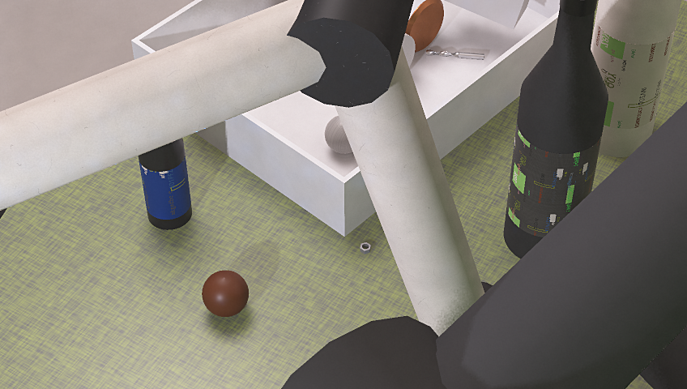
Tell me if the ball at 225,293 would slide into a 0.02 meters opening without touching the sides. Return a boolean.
False
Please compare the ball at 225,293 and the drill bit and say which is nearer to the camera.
It's the ball.
